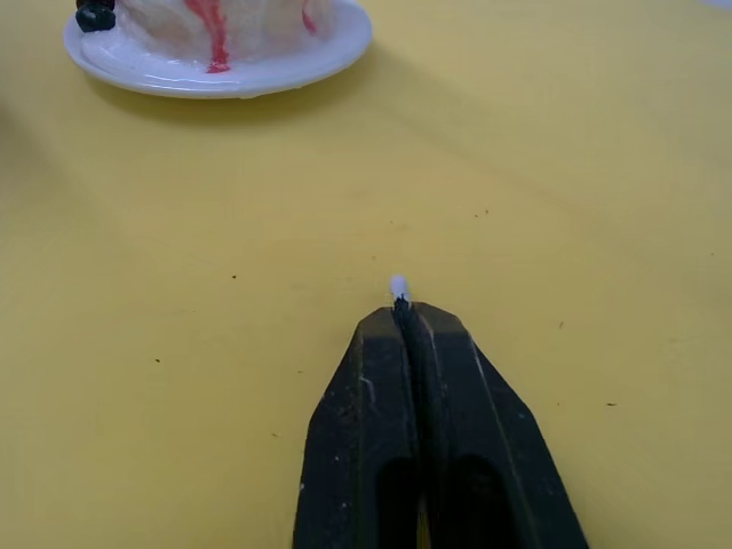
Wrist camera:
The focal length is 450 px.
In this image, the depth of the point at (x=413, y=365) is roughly 76 millimeters.
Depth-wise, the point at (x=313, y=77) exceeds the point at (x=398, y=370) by 93 millimeters.
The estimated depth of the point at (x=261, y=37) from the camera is 160 millimeters.
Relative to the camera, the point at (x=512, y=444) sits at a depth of 61 millimeters.
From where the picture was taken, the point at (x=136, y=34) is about 165 millimeters away.
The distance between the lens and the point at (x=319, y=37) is 175 millimeters.
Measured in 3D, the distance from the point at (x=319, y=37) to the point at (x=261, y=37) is 25 millimeters.
